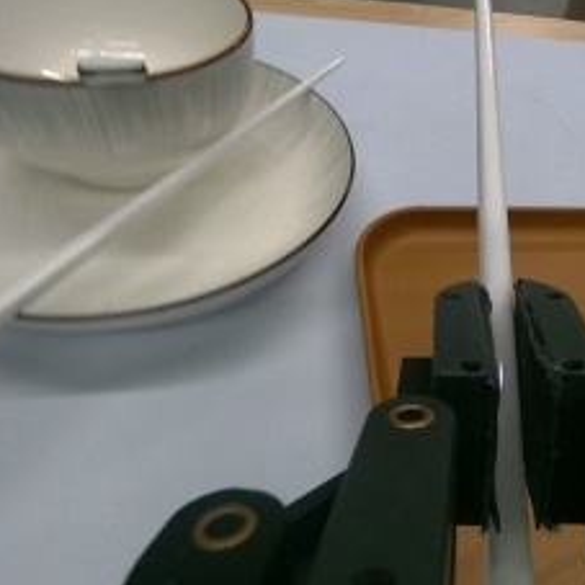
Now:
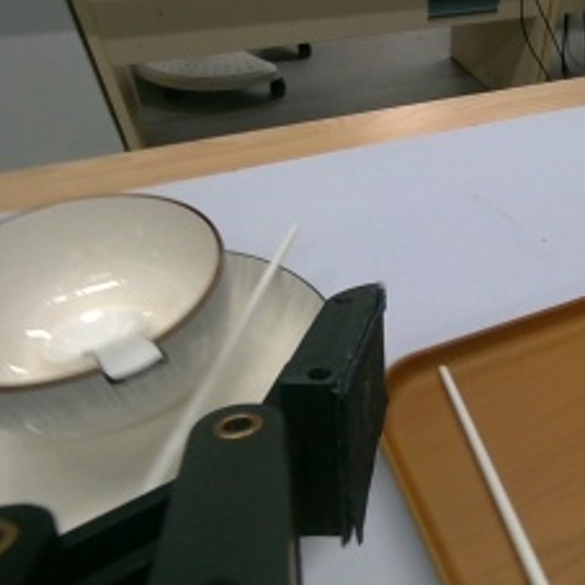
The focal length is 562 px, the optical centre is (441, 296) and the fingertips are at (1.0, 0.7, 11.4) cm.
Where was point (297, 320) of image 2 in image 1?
[316, 145]
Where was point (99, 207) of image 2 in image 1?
out of view
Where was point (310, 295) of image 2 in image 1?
[338, 129]
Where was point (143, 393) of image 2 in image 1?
[125, 131]
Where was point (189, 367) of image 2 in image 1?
[181, 130]
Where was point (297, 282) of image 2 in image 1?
[325, 109]
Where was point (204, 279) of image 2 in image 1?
[218, 47]
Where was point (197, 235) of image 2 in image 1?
[229, 15]
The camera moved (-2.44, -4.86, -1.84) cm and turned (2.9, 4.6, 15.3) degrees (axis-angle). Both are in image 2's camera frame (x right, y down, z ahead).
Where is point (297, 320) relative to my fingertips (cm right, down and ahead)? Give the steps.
Match in image 1: (316, 145)
Lens distortion: small
Without the rotation = (316, 145) rotated by (-2.9, -4.6, -15.3) degrees = (237, 216)
Shift in y = 216 − 320 = -104 px
Pixels from centre = 216 − 296 = -80 px
Depth = (focal length × move down − pixels from centre × move ahead) ÷ shift = (562 × (-4.86) − (-80) × (-1.84)) ÷ (-104) = (-2731.32 − 147.2) ÷ (-104) = -2878.52 ÷ (-104) = 27.7 cm
Right of the camera = (x − centre x) × depth ÷ focal length = (297 − 441) × 27.7 ÷ 562 = -7.1 cm
Down from the camera = (y − centre y) × depth ÷ focal length = (320 − 296) × 27.7 ÷ 562 = 1.2 cm
From the fingertips = (right, down, depth) − fingertips = (-7.1, 1.2, 27.7) − (1.0, 0.7, 11.4) = (-8.1, 0.5, 16.3) cm
Would closing now pinch that exact spot? no
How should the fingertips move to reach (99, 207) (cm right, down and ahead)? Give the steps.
Match in image 1: out of view, so can't triangulate
Estimated depth ≈ 25.2 cm
Right of the camera ≈ -15.5 cm
Down from the camera ≈ -4.1 cm
From the fingertips = (right, down, depth) − fingertips = (-15.5, -4.1, 25.2) − (1.0, 0.7, 11.4) = (-16.5, -4.8, 13.8) cm
Would closing now pinch that exact spot? no
